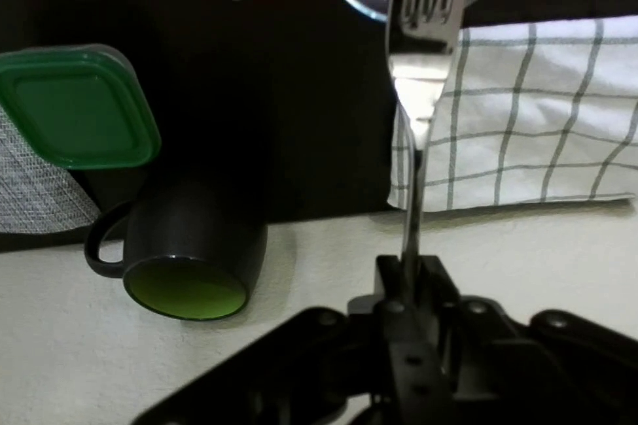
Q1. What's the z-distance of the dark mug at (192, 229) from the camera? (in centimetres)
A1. 32.0 cm

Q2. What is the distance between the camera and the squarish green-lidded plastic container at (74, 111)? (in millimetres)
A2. 307 mm

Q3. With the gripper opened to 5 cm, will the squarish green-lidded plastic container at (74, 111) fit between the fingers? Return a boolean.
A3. False

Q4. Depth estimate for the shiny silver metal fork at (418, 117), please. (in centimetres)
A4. 16.3 cm

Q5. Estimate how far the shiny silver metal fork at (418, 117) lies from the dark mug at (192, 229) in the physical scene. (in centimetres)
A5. 20.0 cm

